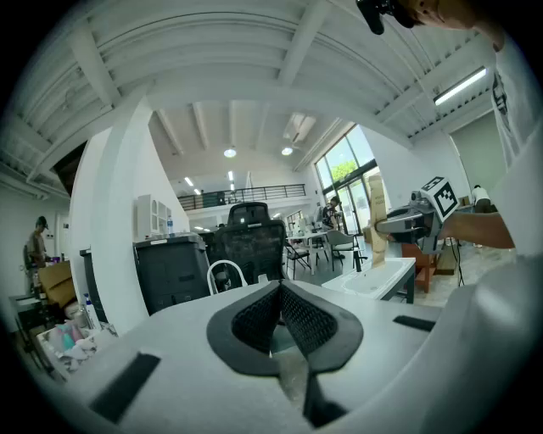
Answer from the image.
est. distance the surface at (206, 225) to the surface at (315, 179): 5.69 metres.
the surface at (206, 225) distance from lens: 5.33 metres.
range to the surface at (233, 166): 5.74 metres.
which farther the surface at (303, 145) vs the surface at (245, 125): The surface at (303, 145).
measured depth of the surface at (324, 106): 1.30 metres.
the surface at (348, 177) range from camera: 4.62 metres.
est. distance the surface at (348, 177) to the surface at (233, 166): 5.10 metres.
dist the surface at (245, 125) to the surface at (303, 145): 2.86 metres.
